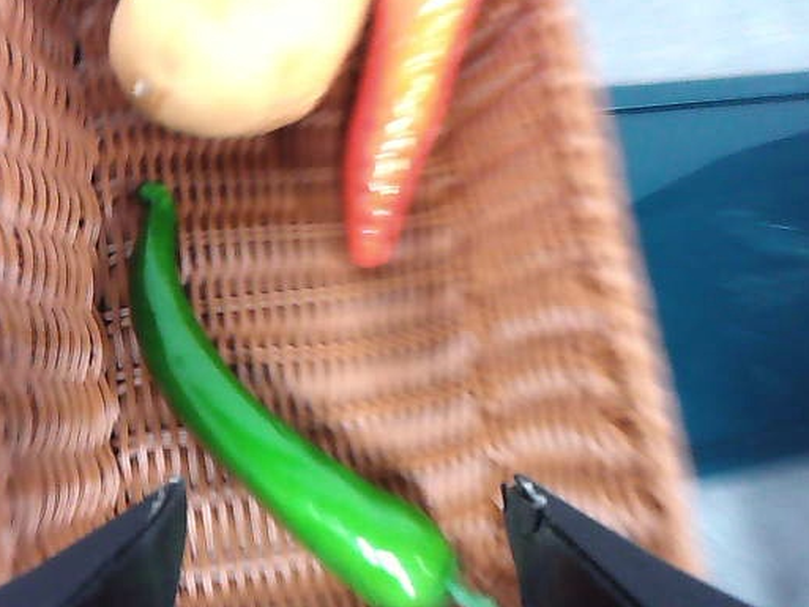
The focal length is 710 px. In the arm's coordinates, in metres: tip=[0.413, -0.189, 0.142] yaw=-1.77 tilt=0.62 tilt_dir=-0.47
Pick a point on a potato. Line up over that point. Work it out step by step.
Potato: pixel (237, 51)
Going straight down, the gripper lands at: (295, 513)
Error right in the picture ≈ -0.023 m
Error up in the picture ≈ 0.142 m
Picture right, in the arm's axes = (cos(yaw), sin(yaw)) = (cos(-1.77), sin(-1.77)) = (-0.198, -0.980)
Picture up, in the arm's axes = (-sin(yaw), cos(yaw)) = (0.980, -0.198)
Move = error right * picture right + error up * picture up = -0.023 * (-0.198, -0.980) + 0.142 * (0.980, -0.198) = (0.144, -0.006) m
Goal = tip + move = (0.413, -0.189) + (0.144, -0.006) = (0.557, -0.195) m
Length of the move = sqrt(0.144^2 + (-0.006)^2) = 0.144 m
Lined up before the move (within 0.02 m)? 0.144 >= 0.02, so no
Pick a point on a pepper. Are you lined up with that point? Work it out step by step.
Pepper: pixel (265, 443)
Going straight down, the gripper lands at: (295, 513)
Error right in the picture ≈ -0.009 m
Error up in the picture ≈ 0.022 m
Picture right, in the arm's axes = (cos(yaw), sin(yaw)) = (cos(-1.77), sin(-1.77)) = (-0.198, -0.980)
Picture up, in the arm's axes = (-sin(yaw), cos(yaw)) = (0.980, -0.198)
Move = error right * picture right + error up * picture up = -0.009 * (-0.198, -0.980) + 0.022 * (0.980, -0.198) = (0.023, 0.004) m
Goal = tip + move = (0.413, -0.189) + (0.023, 0.004) = (0.436, -0.185) m
Length of the move = sqrt(0.023^2 + 0.004^2) = 0.023 m
Lined up (within 0.02 m)? 0.023 >= 0.02, so no
